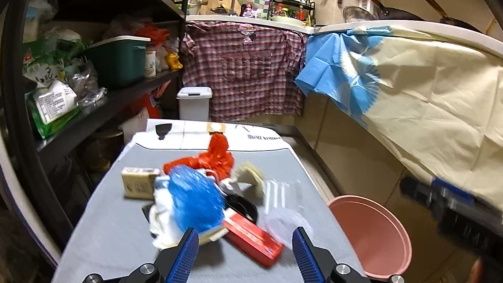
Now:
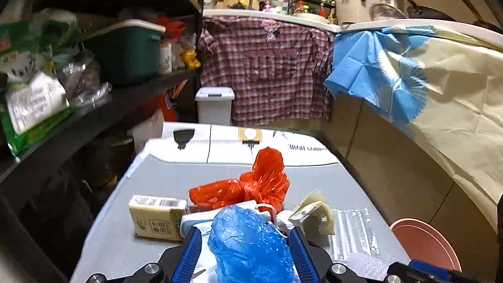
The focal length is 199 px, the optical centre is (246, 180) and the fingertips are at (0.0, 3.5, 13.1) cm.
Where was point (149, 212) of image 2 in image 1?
[134, 177]
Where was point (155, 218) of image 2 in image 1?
[139, 181]
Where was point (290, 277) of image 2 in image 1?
[218, 212]
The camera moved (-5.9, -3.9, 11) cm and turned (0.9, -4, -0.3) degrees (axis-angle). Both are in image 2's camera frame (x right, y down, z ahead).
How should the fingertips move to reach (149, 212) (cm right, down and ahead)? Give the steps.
In image 1: (134, 177)
Lens distortion: too large to triangulate
Depth ~ 21.0 cm
Right of the camera ~ -11.4 cm
Down from the camera ~ 3.8 cm
From the fingertips = (right, down, depth) - fingertips = (-11.4, 3.8, 21.0) - (0.0, 3.5, 13.1) = (-11.4, 0.3, 7.9) cm
Is that point where the fingertips would close? no
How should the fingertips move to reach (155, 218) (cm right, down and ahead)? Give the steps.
In image 1: (139, 181)
Lens distortion: too large to triangulate
Depth ~ 21.4 cm
Right of the camera ~ -10.7 cm
Down from the camera ~ 4.4 cm
From the fingertips = (right, down, depth) - fingertips = (-10.7, 4.4, 21.4) - (0.0, 3.5, 13.1) = (-10.7, 0.9, 8.3) cm
Is that point where the fingertips would close? no
